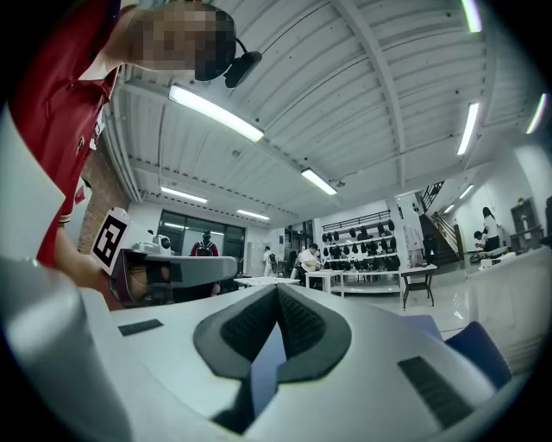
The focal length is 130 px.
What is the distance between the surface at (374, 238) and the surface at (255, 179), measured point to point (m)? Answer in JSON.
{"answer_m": 3.37}
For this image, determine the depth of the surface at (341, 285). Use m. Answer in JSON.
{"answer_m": 2.79}
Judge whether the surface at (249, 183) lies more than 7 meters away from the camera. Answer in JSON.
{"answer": false}
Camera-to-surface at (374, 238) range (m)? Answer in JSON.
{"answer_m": 2.83}
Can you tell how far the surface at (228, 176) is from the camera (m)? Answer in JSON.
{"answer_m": 3.02}
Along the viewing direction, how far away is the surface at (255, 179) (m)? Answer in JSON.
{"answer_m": 3.15}
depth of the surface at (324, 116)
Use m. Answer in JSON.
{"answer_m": 1.57}
